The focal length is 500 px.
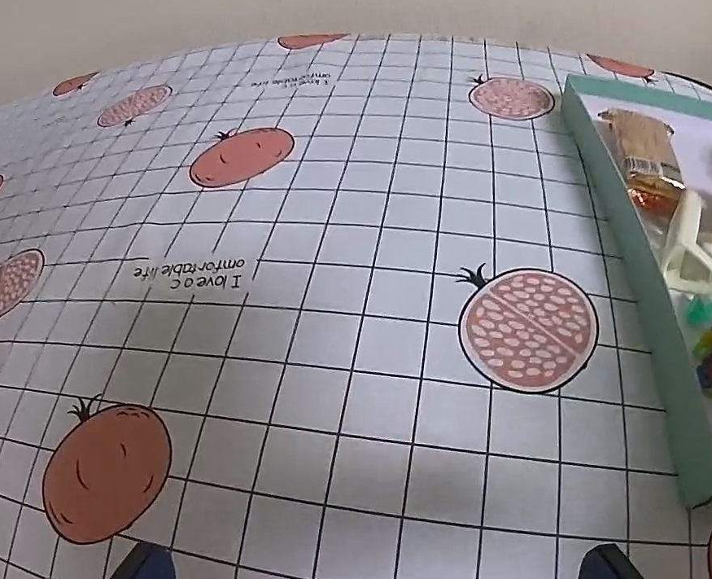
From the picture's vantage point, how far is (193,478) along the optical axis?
0.600ft

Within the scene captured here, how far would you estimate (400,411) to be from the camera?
193 millimetres

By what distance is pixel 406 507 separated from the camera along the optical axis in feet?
0.550

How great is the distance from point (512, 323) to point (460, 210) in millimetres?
78

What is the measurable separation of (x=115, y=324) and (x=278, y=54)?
12.27 inches

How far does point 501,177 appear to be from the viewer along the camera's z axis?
11.16 inches

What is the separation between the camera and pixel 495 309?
222 millimetres

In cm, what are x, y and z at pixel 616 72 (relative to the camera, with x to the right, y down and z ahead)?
(22.8, -21.2, 38.4)

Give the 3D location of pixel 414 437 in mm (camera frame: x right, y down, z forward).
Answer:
(23, 57, 186)

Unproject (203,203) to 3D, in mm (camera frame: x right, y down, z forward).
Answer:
(-92, -56, 295)

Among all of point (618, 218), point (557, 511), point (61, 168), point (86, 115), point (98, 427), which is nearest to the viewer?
point (557, 511)

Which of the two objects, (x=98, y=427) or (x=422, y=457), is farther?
(x=98, y=427)

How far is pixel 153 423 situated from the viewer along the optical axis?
0.201 metres

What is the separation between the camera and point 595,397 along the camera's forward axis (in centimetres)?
18.9

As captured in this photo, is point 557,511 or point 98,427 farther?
point 98,427

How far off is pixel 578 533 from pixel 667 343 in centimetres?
9.0

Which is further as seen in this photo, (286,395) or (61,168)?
(61,168)

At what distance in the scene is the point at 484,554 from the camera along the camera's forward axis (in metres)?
0.153

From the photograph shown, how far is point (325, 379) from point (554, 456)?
98mm

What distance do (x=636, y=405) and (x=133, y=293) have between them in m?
0.254

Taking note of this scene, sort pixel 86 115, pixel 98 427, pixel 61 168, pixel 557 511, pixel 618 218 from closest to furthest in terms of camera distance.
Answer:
pixel 557 511, pixel 98 427, pixel 618 218, pixel 61 168, pixel 86 115

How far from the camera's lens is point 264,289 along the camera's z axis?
0.242 m
